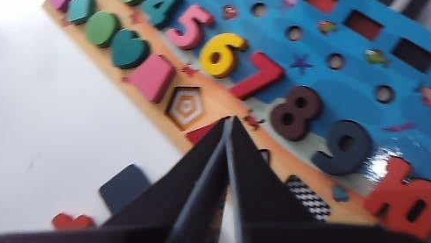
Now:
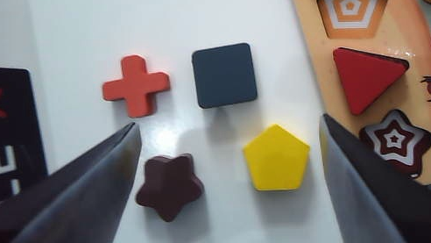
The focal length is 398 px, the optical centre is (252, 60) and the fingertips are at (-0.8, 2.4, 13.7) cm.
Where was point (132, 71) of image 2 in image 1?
[61, 223]
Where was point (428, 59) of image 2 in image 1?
[239, 107]
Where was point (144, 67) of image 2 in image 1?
[69, 218]
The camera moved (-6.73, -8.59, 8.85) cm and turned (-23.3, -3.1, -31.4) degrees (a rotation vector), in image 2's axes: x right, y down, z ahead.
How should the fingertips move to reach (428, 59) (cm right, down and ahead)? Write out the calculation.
In image 1: (239, 107)
Lens distortion: small
Without the rotation = (239, 107) rotated by (23.3, 3.1, 31.4) degrees = (281, -58)
Shift in x = 281 - 428 = -147 px
Pixels from centre = 281 - 252 = 29 px
Depth = (focal length * move right - pixels from centre * move ahead) / shift = (398 * (-6.73) - 29 * 8.85) / (-147) = (-2678.54 - 256.65) / (-147) = -2935.19 / (-147) = 20.0 cm
Right of the camera = (x - centre x) * depth / focal length = (428 - 252) * 20.0 / 398 = 8.8 cm
Down from the camera = (y - centre y) * depth / focal length = (59 - 60) * 20.0 / 398 = -0.1 cm
Offset = (right, down, depth) - fingertips = (8.8, -0.1, 20.0) - (-0.8, 2.4, 13.7) = (9.6, -2.5, 6.3) cm
Between the fingers? no
